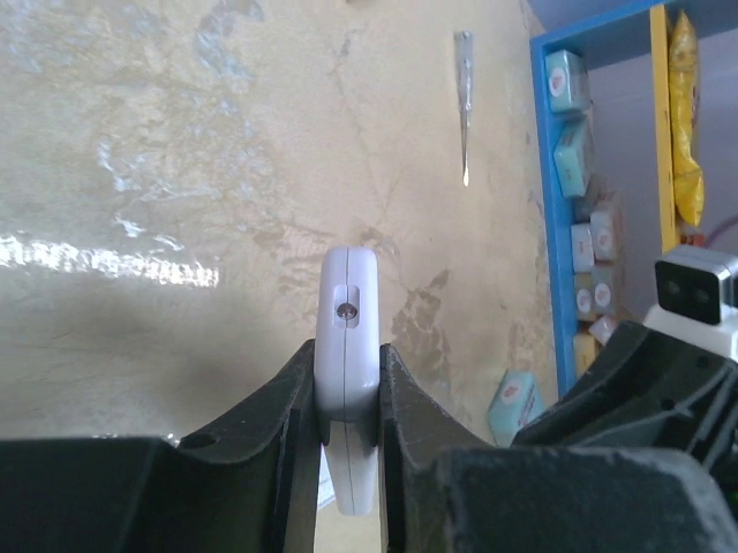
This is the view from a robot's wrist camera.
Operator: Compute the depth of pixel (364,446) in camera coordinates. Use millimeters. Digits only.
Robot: 126
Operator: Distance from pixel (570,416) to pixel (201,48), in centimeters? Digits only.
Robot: 27.6
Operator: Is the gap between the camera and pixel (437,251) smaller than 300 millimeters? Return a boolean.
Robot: False
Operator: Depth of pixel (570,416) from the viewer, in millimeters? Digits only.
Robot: 262
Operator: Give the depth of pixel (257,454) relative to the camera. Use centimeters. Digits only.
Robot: 6.4
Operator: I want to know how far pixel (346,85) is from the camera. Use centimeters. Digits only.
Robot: 28.7
